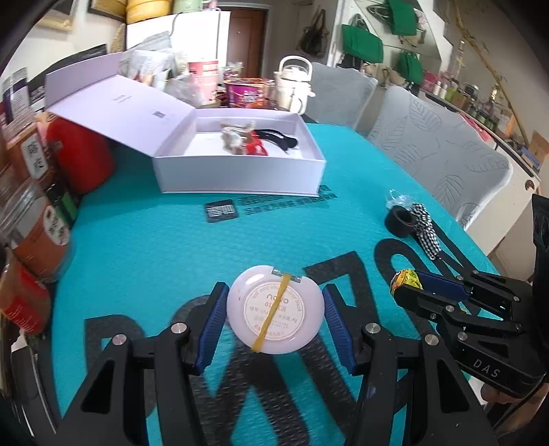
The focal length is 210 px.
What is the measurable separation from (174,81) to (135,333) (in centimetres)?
45.5

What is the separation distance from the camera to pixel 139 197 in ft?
0.835

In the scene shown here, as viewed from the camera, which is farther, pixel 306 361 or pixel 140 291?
pixel 140 291

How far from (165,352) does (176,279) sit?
134mm

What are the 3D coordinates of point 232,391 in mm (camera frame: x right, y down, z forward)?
(-31, 120, 124)

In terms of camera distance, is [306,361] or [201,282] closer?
[306,361]

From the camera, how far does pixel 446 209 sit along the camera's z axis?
1.299ft

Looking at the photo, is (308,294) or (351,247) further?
(351,247)

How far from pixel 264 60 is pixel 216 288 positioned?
4.054 m

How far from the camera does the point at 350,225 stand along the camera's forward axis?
0.845ft

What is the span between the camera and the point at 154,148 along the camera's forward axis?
231 mm

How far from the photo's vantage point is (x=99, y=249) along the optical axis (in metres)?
0.190

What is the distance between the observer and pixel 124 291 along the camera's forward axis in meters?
0.164

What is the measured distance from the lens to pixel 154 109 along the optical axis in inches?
10.69

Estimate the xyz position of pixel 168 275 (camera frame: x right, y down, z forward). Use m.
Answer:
(-0.102, 0.042, 0.184)

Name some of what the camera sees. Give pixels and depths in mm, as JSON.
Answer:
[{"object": "round case", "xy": [279, 314], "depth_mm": 107}, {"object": "open box", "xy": [240, 178], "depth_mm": 262}]

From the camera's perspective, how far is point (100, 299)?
151 millimetres

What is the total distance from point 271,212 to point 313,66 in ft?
3.185
